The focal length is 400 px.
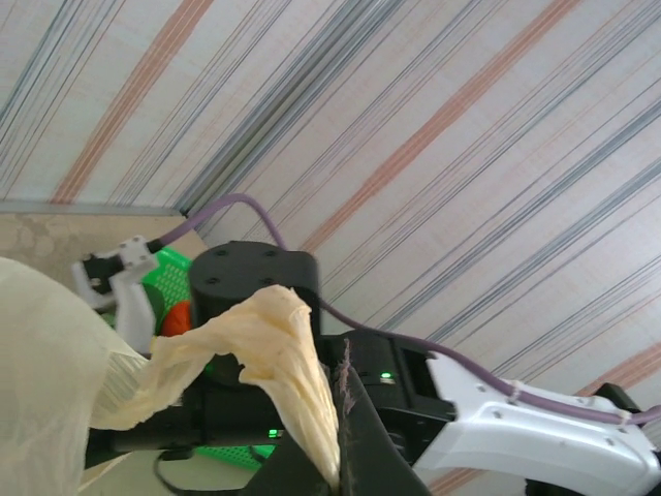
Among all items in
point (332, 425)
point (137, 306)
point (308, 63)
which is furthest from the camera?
point (308, 63)

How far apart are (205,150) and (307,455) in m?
0.828

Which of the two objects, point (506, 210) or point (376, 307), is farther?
point (376, 307)

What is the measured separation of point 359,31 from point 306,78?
134mm

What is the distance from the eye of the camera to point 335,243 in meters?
0.823

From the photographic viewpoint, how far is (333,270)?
0.828 meters

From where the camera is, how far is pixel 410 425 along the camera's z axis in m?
0.230

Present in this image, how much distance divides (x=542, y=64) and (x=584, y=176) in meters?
0.199

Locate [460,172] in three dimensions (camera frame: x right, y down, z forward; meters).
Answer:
(0.243, -0.133, 0.729)

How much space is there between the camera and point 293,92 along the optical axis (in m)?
0.815

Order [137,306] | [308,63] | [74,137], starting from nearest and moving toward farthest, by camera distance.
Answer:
[137,306], [74,137], [308,63]

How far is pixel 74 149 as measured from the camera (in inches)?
23.75

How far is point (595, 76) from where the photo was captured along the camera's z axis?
2.102 feet

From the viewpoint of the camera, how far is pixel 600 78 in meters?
0.638

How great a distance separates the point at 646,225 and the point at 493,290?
9.89 inches

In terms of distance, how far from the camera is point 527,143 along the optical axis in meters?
0.685

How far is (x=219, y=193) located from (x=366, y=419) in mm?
885

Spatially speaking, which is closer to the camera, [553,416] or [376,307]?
[553,416]

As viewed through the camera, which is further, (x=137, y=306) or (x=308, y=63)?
(x=308, y=63)

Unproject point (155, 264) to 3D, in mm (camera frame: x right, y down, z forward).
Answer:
(-111, 12, 259)

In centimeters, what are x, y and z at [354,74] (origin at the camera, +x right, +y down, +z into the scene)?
(5.6, -33.5, 78.8)

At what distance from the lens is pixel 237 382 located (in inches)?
8.91

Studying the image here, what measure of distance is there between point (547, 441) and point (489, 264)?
0.492 metres
